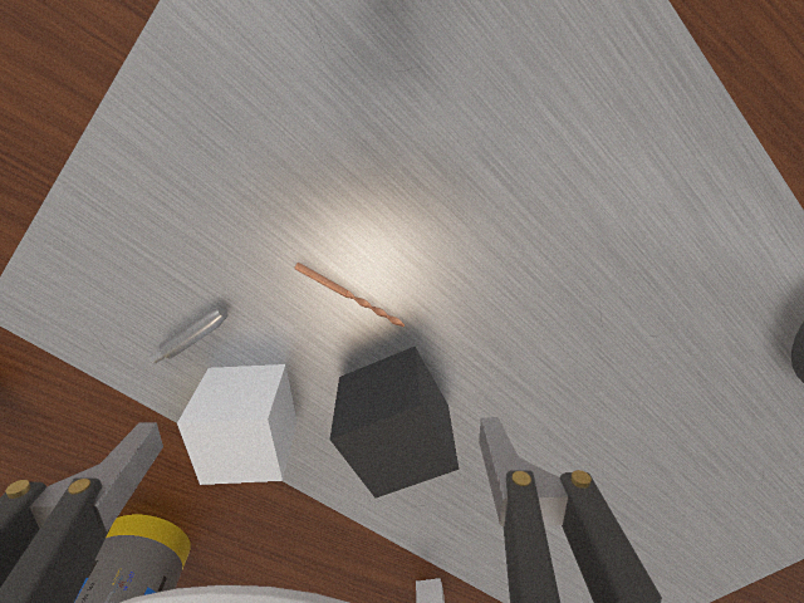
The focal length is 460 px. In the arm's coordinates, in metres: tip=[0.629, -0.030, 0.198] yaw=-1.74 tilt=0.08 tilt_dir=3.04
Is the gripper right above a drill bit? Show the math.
Drill bit: at (344, 293)
Where the gripper would land: (346, 285)
Error right in the picture ≈ -0.001 m
Error up in the picture ≈ -0.002 m
Picture right, in the arm's axes = (cos(yaw), sin(yaw)) = (cos(-1.74), sin(-1.74)) = (-0.168, -0.986)
Picture up, in the arm's axes = (-sin(yaw), cos(yaw)) = (0.986, -0.168)
Move = error right * picture right + error up * picture up = -0.001 * (-0.168, -0.986) + (-0.002) * (0.986, -0.168) = (-0.002, 0.001) m
Target = tip + move = (0.629, -0.030) + (-0.002, 0.001) = (0.627, -0.029) m
Length of the move = sqrt((-0.002)^2 + 0.001^2) = 0.002 m
Lined up (within 0.02 m)? 0.002 < 0.02, so yes
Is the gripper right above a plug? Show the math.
Plug: at (190, 334)
Where the gripper would land: (346, 285)
Error right in the picture ≈ -0.080 m
Error up in the picture ≈ -0.021 m
Picture right, in the arm's axes = (cos(yaw), sin(yaw)) = (cos(-1.74), sin(-1.74)) = (-0.168, -0.986)
Picture up, in the arm's axes = (-sin(yaw), cos(yaw)) = (0.986, -0.168)
Move = error right * picture right + error up * picture up = -0.080 * (-0.168, -0.986) + (-0.021) * (0.986, -0.168) = (-0.007, 0.082) m
Target = tip + move = (0.629, -0.030) + (-0.007, 0.082) = (0.622, 0.052) m
Length of the move = sqrt((-0.007)^2 + 0.082^2) = 0.082 m
Lined up (within 0.02 m)? 0.082 >= 0.02, so no
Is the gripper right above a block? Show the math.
Block: at (393, 423)
Where the gripper would land: (346, 285)
Error right in the picture ≈ 0.022 m
Error up in the picture ≈ -0.048 m
Picture right, in the arm's axes = (cos(yaw), sin(yaw)) = (cos(-1.74), sin(-1.74)) = (-0.168, -0.986)
Picture up, in the arm's axes = (-sin(yaw), cos(yaw)) = (0.986, -0.168)
Move = error right * picture right + error up * picture up = 0.022 * (-0.168, -0.986) + (-0.048) * (0.986, -0.168) = (-0.051, -0.014) m
Target = tip + move = (0.629, -0.030) + (-0.051, -0.014) = (0.578, -0.044) m
Length of the move = sqrt((-0.051)^2 + (-0.014)^2) = 0.053 m
Lined up (within 0.02 m)? 0.053 >= 0.02, so no
